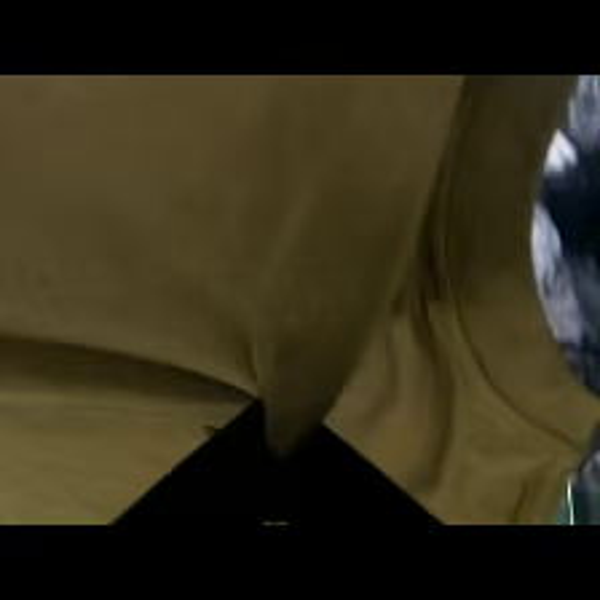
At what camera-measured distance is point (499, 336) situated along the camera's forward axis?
227mm

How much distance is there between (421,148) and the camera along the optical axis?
7.43 inches

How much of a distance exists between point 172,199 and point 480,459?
16.8cm

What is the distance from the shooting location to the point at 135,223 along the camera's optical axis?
0.208m

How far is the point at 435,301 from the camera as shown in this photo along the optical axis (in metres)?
0.222

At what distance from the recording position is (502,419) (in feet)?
0.809

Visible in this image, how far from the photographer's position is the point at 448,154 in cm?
19.0

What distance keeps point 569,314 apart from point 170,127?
0.150m

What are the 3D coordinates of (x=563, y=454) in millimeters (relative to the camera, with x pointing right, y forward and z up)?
(123, 252, -49)

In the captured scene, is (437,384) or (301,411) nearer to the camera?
(301,411)

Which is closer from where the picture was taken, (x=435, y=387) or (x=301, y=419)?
(x=301, y=419)

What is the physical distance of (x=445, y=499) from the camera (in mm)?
282

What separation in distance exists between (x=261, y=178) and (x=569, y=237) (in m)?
0.101

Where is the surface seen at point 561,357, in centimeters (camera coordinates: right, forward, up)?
(11.0, 22.6, -0.9)

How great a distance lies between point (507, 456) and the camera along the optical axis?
25.9cm

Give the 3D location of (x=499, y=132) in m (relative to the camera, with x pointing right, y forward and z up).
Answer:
(0.071, 0.185, 0.060)

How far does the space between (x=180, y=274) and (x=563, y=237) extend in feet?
0.422

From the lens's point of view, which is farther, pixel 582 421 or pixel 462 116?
pixel 582 421

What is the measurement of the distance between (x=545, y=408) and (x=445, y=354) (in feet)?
0.151

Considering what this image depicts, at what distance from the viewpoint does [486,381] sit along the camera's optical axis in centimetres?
23.8

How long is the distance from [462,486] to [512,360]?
7.3 cm
